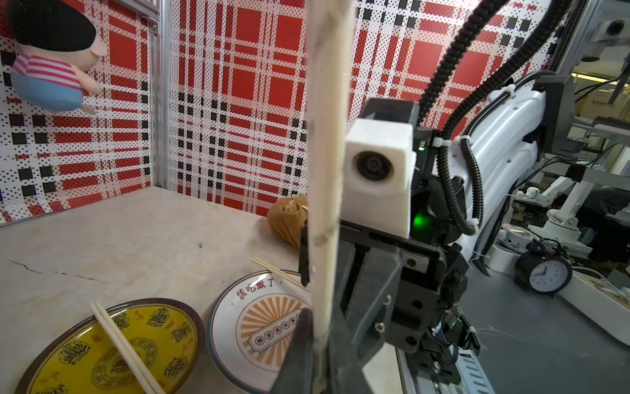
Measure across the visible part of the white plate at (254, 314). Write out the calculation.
Actual size ≈ 16.4 cm
Opposite edges: (226, 378), (275, 277)
Size in the image = √((275 − 226)² + (378 − 277)²) = 112 px
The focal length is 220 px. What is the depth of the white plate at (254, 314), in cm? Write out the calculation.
Distance = focal length × actual size / size in the image = 220 × 16.4 / 112 = 32.2 cm
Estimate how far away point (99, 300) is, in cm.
30.7
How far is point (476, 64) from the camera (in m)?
0.55
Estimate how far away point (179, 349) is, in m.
0.27
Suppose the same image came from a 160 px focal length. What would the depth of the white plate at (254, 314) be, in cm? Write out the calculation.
Distance = focal length × actual size / size in the image = 160 × 16.4 / 112 = 23.4 cm
